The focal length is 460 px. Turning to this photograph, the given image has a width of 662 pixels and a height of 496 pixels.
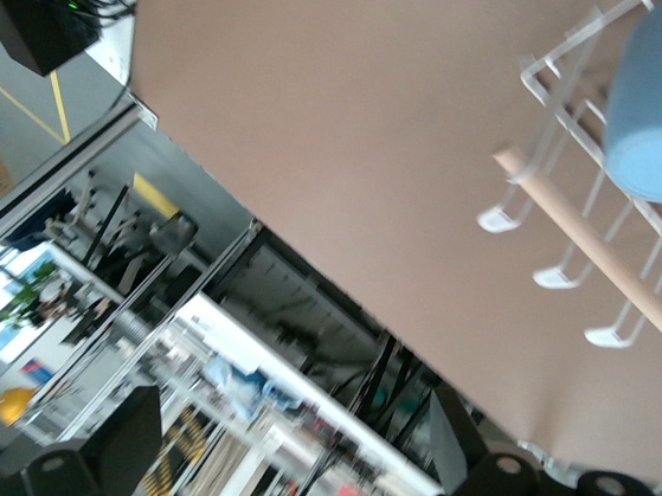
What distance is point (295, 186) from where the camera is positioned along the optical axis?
2.487ft

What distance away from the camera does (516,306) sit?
672 mm

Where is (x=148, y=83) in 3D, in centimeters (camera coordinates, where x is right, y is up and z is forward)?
(-30.8, 27.8, 76.4)

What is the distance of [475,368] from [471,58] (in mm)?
652

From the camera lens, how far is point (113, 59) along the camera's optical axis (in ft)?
2.518

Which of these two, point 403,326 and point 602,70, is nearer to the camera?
point 602,70

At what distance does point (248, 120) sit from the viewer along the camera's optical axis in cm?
68.9

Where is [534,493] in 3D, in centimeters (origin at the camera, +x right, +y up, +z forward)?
(4.4, -5.3, 9.9)

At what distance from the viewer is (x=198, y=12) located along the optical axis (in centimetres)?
57.2

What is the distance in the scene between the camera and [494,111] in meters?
0.450

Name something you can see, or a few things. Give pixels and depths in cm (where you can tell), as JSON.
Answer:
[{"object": "light blue cup", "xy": [653, 108], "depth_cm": 22.6}, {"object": "white wire cup holder", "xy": [557, 85]}]

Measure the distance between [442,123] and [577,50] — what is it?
0.154 m

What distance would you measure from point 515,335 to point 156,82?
2.340 ft

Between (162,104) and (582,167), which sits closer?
(582,167)

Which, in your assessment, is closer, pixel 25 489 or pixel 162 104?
pixel 25 489

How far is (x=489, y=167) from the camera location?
506mm

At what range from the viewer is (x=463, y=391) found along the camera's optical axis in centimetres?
102.0

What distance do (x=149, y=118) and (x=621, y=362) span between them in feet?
2.859
